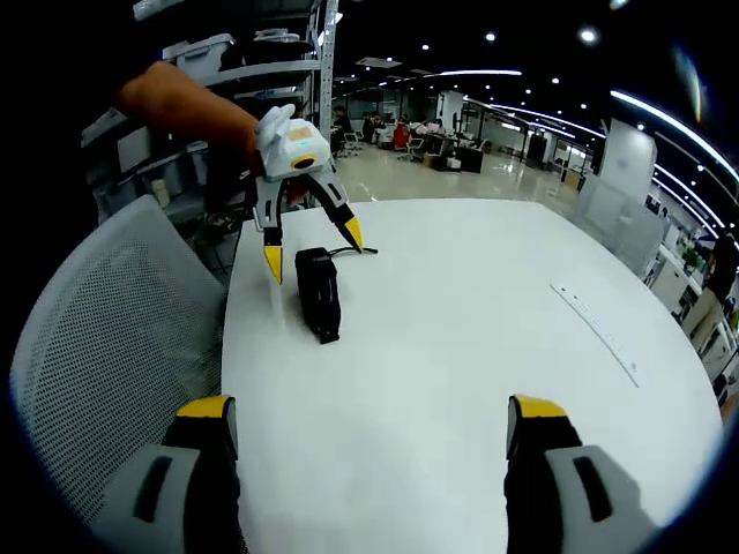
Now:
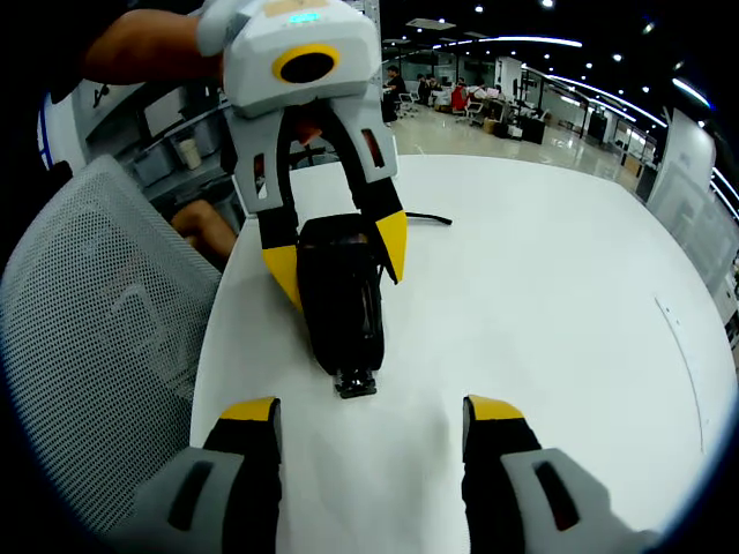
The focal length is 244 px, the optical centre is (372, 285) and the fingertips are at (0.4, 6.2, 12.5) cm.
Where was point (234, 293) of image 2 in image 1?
[240, 295]
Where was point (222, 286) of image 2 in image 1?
[229, 294]
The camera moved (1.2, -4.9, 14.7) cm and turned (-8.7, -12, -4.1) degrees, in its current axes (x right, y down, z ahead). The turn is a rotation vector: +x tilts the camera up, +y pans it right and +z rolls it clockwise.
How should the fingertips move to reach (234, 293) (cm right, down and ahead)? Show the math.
In image 1: (240, 295)
Lens distortion: too large to triangulate
Depth by eye ≈ 21.7 cm
Right of the camera ≈ -13.8 cm
Down from the camera ≈ 0.8 cm
From the fingertips = (right, down, depth) − fingertips = (-13.8, 0.8, 21.7) − (0.4, 6.2, 12.5) = (-14.2, -5.4, 9.2) cm
Between the fingers? no
